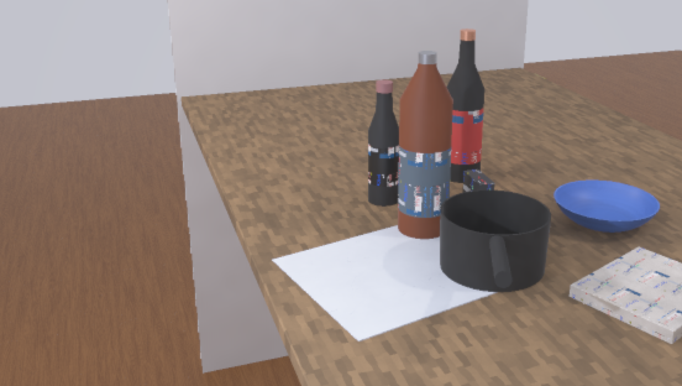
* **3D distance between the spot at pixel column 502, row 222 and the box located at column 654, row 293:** 1 foot.
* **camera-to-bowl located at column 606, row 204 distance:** 5 feet.
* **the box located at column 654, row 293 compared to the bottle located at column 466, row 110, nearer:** The box.
